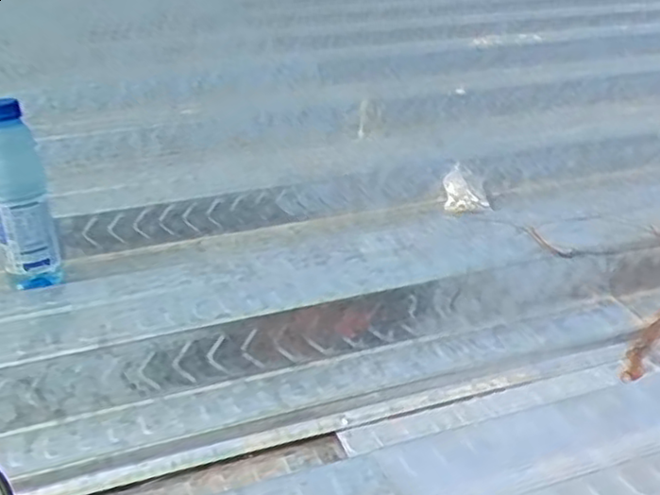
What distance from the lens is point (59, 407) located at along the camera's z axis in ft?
2.04

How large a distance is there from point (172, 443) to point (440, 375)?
0.25 metres

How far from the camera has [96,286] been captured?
28.78 inches

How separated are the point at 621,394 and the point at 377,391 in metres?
0.20

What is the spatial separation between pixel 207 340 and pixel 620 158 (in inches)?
31.50

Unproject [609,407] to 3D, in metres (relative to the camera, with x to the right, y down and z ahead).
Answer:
(0.223, 0.128, 0.571)

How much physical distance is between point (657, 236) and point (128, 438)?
2.037 feet

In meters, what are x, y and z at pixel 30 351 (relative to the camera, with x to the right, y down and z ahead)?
(-0.262, 0.091, 0.628)

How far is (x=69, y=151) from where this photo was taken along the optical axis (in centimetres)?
117.7

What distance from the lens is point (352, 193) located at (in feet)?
3.33

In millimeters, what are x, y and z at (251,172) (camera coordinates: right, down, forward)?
(-112, -107, 1023)

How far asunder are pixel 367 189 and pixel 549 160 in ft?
1.03

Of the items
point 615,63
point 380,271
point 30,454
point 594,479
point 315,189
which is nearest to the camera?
point 594,479

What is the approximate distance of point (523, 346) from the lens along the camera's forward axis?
71.8cm

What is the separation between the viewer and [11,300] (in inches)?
27.11

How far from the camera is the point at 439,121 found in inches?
53.54

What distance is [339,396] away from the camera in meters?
0.64

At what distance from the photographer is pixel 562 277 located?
2.585ft

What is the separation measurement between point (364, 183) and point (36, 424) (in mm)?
561

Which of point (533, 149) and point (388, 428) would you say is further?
point (533, 149)

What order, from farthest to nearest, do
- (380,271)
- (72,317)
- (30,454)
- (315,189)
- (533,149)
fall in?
(533,149) > (315,189) > (380,271) > (72,317) > (30,454)

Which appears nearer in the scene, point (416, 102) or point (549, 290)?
point (549, 290)
